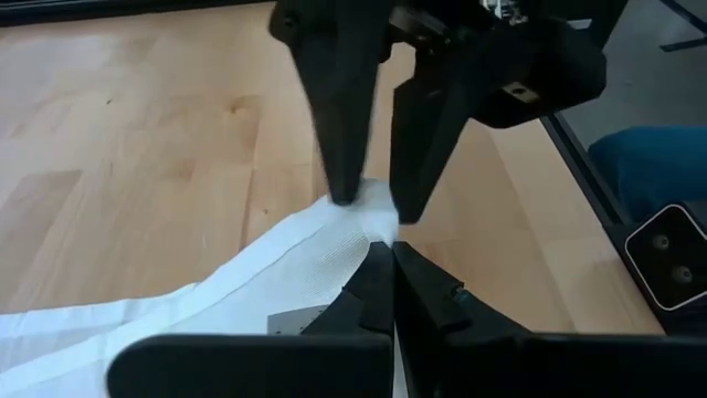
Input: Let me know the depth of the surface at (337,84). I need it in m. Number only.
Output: 0.114
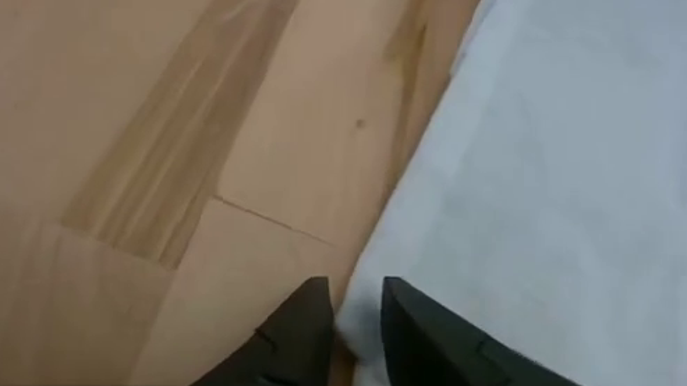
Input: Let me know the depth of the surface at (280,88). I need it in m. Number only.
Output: 0.122
